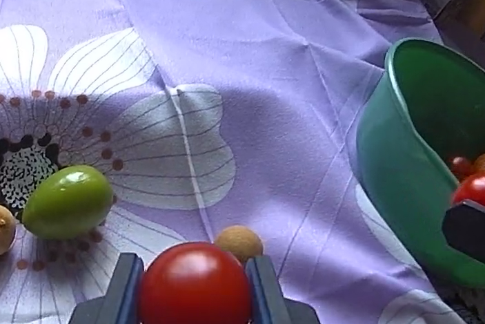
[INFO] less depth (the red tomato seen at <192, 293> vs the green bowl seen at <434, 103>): the red tomato
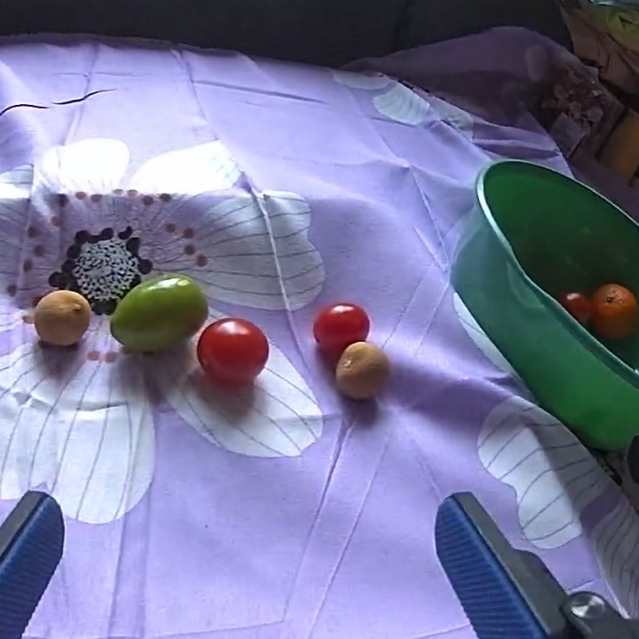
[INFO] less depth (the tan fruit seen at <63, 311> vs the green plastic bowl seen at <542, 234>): the tan fruit
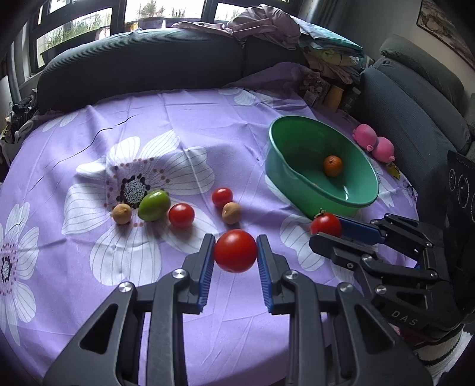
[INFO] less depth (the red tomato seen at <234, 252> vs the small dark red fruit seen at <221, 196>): the red tomato
